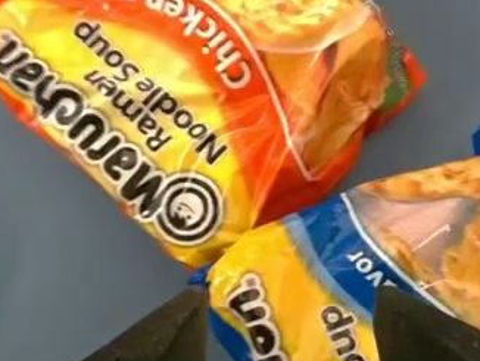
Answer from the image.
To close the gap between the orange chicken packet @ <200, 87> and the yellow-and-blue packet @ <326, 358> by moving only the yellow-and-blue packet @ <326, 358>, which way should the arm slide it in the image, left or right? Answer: left
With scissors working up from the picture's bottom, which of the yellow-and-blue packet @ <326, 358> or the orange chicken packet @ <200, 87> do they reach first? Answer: the yellow-and-blue packet
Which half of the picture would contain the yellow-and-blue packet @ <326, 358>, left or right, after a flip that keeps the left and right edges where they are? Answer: right
